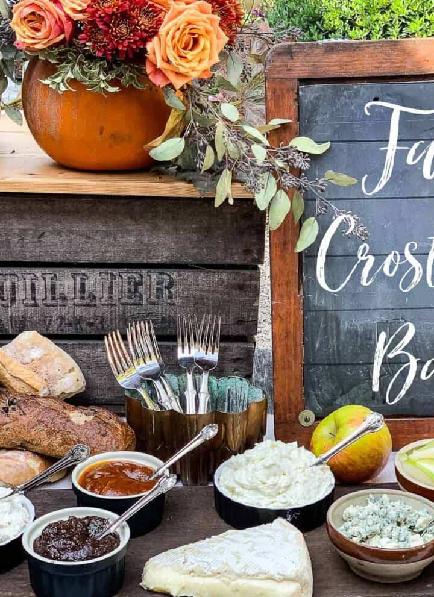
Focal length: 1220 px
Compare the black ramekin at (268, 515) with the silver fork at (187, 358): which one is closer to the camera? The black ramekin is nearer the lens.
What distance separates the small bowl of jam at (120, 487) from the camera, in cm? Maybe 124.0 cm.
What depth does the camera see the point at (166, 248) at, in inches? About 56.9 in from the camera.
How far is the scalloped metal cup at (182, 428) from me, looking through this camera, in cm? About 131.3 cm.
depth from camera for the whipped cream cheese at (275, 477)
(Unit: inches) It's roughly 48.8 in from the lens.
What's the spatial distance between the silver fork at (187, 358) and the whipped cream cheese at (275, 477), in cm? roughly 21.8 cm
